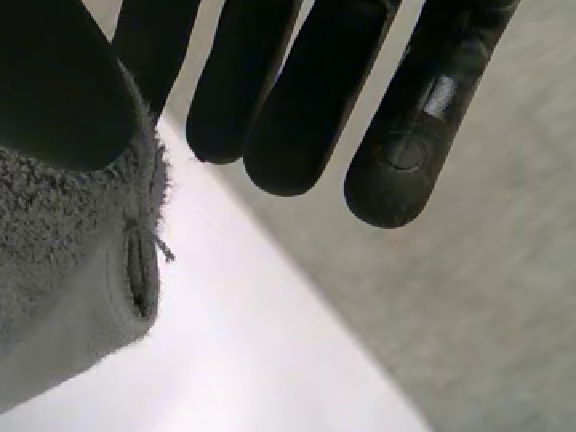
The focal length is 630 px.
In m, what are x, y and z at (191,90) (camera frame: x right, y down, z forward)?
(-0.117, -0.151, 0.752)

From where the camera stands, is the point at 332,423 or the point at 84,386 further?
the point at 332,423

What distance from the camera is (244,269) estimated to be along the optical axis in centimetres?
67.6

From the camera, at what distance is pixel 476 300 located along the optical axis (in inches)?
28.23

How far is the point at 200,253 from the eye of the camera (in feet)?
2.075

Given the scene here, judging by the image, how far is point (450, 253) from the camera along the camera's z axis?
71.3 cm

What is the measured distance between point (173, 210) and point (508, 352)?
1.284ft

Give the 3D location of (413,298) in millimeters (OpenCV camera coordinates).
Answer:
(138, 93, 738)

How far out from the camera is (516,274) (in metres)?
0.698

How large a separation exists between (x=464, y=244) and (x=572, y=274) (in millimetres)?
104

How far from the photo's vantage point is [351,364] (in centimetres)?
72.3

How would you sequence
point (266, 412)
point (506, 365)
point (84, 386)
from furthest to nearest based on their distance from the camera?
point (506, 365), point (266, 412), point (84, 386)

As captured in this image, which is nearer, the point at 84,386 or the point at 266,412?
the point at 84,386

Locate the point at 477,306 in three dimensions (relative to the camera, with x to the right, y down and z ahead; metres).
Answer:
(0.202, 0.098, 0.718)

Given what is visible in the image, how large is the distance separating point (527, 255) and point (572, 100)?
6.30 inches

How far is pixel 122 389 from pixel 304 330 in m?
0.279

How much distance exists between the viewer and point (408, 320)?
74.6 centimetres

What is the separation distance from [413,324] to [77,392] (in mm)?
434

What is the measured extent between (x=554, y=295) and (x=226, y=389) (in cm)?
36.3

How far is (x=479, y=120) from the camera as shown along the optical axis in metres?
0.670

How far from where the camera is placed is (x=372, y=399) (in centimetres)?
70.9

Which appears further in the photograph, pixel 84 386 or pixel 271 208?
pixel 271 208

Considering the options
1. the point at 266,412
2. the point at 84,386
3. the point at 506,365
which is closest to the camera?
the point at 84,386
